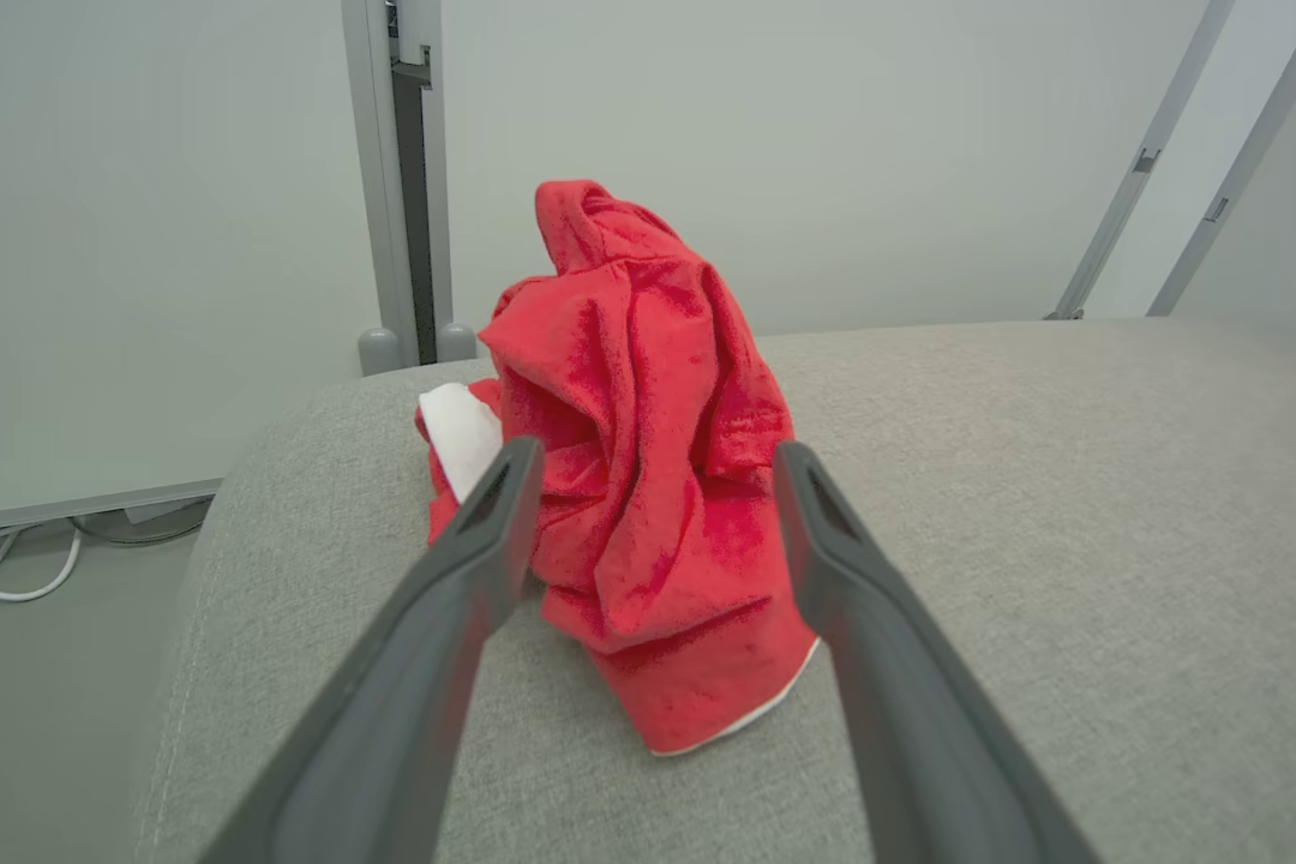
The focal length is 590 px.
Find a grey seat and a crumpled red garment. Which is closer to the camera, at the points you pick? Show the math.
Grey seat: pixel (1099, 540), depth ~ 25.6 cm
Crumpled red garment: pixel (631, 359), depth ~ 16.2 cm
Depths: 16.2 < 25.6
Closer to the camera: crumpled red garment
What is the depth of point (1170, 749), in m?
0.177
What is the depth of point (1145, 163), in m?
0.874
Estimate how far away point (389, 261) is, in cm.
57.6
